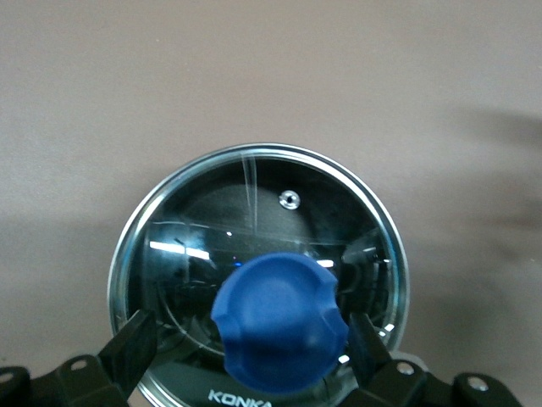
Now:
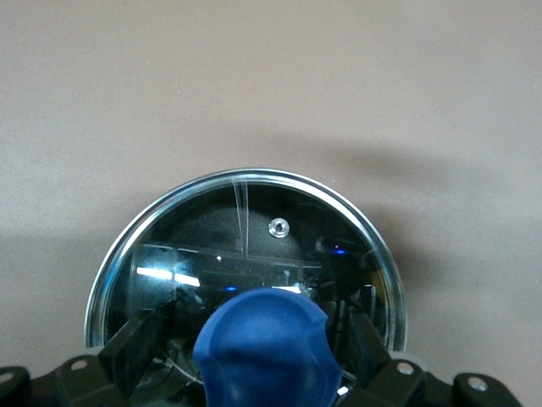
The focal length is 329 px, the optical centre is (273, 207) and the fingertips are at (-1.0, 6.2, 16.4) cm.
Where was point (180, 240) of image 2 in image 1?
[191, 215]
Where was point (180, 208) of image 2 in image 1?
[191, 184]
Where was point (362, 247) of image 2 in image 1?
[369, 223]
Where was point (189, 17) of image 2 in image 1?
out of view
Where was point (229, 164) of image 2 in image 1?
[239, 139]
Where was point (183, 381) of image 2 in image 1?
[194, 346]
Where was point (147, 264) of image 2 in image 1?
[160, 238]
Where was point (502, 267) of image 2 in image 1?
[503, 246]
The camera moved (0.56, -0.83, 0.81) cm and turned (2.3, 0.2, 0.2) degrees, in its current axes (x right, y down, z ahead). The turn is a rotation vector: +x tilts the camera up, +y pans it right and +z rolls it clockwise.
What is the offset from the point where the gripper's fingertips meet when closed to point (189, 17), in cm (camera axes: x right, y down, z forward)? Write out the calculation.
In image 1: out of view, so can't triangulate
Depth ≈ 26.7 cm
Right of the camera = (x − centre x) × depth / focal length = (189 − 273) × 26.7 / 329 = -6.8 cm
Down from the camera = (y − centre y) × depth / focal length = (17 − 207) × 26.7 / 329 = -15.4 cm
From the fingertips = (right, down, depth) − fingertips = (-6.8, -15.4, 26.7) − (-1.0, 6.2, 16.4) = (-5.8, -21.6, 10.3) cm
Between the fingers? no
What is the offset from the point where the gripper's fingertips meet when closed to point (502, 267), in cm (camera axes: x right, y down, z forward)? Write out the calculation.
In image 1: (503, 246)
Lens distortion: small
Without the rotation = (503, 246) rotated by (-2.3, -0.2, -0.2) degrees = (503, 259)
Shift in y = 259 − 267 = -8 px, too small to triangulate
Depth ≈ 29.5 cm
Right of the camera ≈ 20.8 cm
Down from the camera ≈ 5.5 cm
From the fingertips = (right, down, depth) − fingertips = (20.8, 5.5, 29.5) − (-1.0, 6.2, 16.4) = (21.8, -0.7, 13.1) cm
Between the fingers? no
